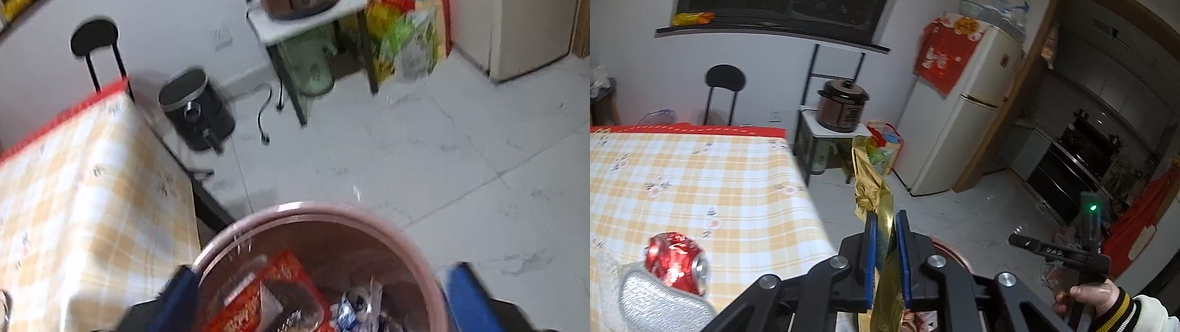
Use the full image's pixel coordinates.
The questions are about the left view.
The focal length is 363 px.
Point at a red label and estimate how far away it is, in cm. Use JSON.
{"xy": [265, 317], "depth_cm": 36.5}
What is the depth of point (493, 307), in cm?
9.0
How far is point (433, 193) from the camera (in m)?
1.118
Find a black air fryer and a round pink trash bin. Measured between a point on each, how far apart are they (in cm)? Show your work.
Black air fryer: pixel (196, 113), depth ≈ 136.4 cm
Round pink trash bin: pixel (434, 296), depth ≈ 26.9 cm
Offset across the image ≈ 66.4 cm
Depth offset = 136.4 - 26.9 = 109.5 cm
Straight-line distance = √(offset across the image² + depth offset²) = √(66.4² + 109.5²) = 128.1 cm
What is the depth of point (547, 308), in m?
0.795
